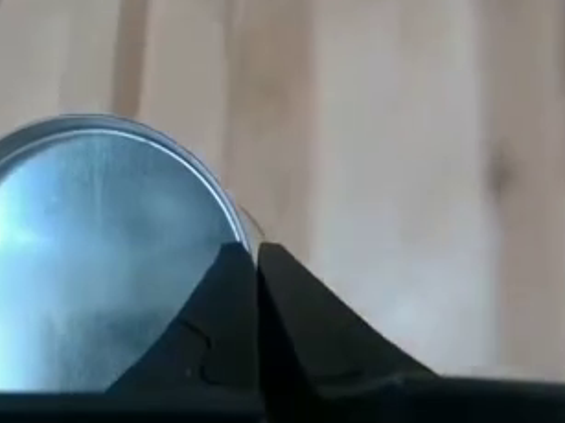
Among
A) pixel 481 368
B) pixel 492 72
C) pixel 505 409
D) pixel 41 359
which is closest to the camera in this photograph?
pixel 505 409

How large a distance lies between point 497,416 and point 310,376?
3.0 centimetres

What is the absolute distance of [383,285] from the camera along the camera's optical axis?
304 mm

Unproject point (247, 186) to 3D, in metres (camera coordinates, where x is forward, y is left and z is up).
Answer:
(0.305, 0.019, 0.013)

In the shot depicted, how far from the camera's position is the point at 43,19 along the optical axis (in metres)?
0.310

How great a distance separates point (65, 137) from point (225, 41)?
0.698 feet

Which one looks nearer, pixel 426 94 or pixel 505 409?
pixel 505 409

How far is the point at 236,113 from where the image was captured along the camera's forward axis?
0.313 m

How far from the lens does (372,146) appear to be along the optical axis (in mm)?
318

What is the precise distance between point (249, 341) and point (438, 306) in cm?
24.8

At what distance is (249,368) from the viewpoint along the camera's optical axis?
0.066m

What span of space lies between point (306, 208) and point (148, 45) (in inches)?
4.78

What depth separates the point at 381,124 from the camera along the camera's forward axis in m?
0.322

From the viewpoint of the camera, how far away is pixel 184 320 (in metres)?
0.076

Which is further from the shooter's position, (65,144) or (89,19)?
(89,19)

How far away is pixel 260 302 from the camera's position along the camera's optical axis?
88mm

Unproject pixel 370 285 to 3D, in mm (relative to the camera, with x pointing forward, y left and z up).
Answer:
(303, -41, -35)

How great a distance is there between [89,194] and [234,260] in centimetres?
4.2

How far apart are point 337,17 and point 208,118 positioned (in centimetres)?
9.2

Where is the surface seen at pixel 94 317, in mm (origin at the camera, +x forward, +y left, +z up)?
(120, 38, -22)

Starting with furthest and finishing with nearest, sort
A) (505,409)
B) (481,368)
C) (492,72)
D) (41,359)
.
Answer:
(492,72) → (481,368) → (41,359) → (505,409)

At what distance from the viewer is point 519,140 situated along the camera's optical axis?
0.329 metres
